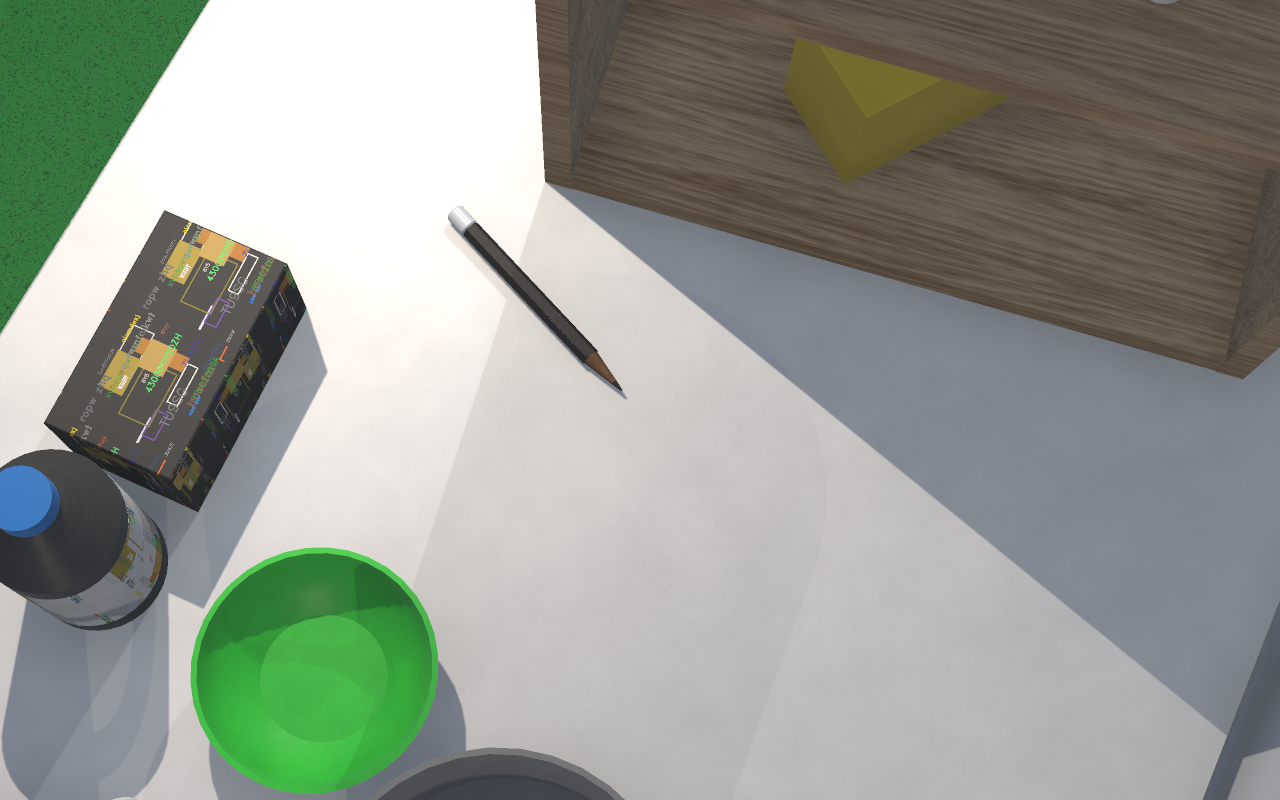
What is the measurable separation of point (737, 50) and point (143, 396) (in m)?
0.380

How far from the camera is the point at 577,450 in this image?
3.234 feet

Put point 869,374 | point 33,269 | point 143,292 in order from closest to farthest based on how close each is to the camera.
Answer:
point 143,292 < point 869,374 < point 33,269

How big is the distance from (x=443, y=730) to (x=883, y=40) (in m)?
0.412

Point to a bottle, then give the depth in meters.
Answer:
[77, 541], 0.846 meters

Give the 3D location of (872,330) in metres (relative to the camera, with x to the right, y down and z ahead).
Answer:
(0.127, -0.038, 1.010)

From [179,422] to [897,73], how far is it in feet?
1.319

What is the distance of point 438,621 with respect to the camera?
95.7cm

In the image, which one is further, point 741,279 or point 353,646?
point 741,279

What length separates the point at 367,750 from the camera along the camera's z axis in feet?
3.031

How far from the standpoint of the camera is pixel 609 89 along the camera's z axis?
1030mm

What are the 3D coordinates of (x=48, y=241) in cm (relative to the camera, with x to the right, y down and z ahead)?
(-52.9, -14.2, 165.1)

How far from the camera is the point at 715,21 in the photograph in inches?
41.11

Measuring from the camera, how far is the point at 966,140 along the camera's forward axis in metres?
1.027

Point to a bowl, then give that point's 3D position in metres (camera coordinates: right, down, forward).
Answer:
[314, 670], at (-0.167, 0.138, 0.944)

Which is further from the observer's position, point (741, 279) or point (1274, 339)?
point (741, 279)

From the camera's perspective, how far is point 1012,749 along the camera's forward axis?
3.106ft

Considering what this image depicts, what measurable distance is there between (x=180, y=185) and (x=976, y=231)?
44.0 cm

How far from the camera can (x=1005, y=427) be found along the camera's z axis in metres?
0.996
